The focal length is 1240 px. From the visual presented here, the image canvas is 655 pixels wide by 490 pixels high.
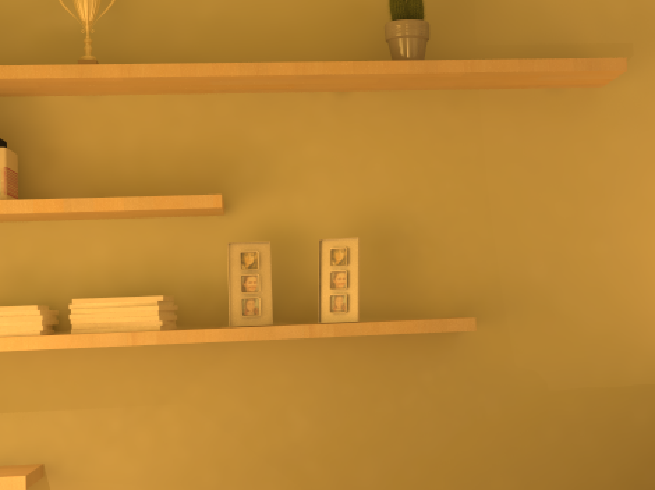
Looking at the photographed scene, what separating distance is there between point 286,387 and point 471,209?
0.84 metres

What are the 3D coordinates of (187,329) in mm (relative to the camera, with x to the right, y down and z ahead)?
(-432, 261, 3906)

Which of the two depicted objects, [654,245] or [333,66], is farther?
[654,245]

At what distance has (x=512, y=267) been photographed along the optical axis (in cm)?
408

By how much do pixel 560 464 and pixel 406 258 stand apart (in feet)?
2.79

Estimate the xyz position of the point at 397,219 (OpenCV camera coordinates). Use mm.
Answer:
(233, -85, 4070)

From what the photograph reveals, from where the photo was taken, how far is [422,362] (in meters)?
4.05

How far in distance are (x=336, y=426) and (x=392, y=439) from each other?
0.19 m

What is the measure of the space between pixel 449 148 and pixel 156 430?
4.31ft

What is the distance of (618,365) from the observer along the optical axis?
4.08 m

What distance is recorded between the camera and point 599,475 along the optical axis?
406 cm

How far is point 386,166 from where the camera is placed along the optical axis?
4.08m

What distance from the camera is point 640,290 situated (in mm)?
4098

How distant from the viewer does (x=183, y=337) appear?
3712 millimetres

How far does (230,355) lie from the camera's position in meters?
4.02

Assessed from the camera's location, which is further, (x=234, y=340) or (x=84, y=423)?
(x=84, y=423)

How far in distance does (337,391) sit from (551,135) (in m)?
1.11

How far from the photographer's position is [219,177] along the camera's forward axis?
13.3ft

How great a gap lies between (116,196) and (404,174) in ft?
3.06

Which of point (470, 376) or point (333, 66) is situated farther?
point (470, 376)

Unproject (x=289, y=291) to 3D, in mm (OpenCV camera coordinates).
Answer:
(-122, 151, 4038)
